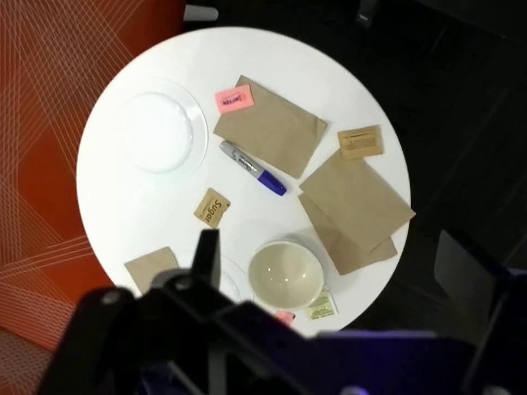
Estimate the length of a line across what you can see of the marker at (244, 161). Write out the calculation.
Physical size ≈ 13.7 cm
Opposite edges: (221, 142), (284, 193)
Size in the image = √((284 - 221)² + (193 - 142)²) = 81 px
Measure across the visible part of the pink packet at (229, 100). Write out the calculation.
Physical size ≈ 5.9 cm
Opposite edges: (216, 104), (251, 94)
Size in the image = √((251 - 216)² + (104 - 94)²) = 36 px
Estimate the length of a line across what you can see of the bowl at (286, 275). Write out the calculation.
Physical size ≈ 13.2 cm
Opposite edges: (250, 259), (320, 290)
Size in the image = √((320 - 250)² + (290 - 259)²) = 77 px
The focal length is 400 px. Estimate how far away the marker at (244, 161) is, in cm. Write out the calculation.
Depth = focal length · physical size / size in the image = 400 · 13.7 / 81 = 67.7 cm
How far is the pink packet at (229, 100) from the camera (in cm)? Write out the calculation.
Depth = focal length · physical size / size in the image = 400 · 5.9 / 36 = 65.6 cm
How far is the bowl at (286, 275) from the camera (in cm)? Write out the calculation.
Depth = focal length · physical size / size in the image = 400 · 13.2 / 77 = 68.6 cm
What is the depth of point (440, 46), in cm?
127.0
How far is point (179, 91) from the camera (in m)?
0.673
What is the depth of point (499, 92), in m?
1.279
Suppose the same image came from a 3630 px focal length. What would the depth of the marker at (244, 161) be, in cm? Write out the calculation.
Depth = focal length · physical size / size in the image = 3630 · 13.7 / 81 = 614.0 cm
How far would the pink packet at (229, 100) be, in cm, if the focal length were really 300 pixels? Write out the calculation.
Depth = focal length · physical size / size in the image = 300 · 5.9 / 36 = 49.2 cm
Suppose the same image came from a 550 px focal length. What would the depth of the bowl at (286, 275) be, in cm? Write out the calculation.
Depth = focal length · physical size / size in the image = 550 · 13.2 / 77 = 94.3 cm
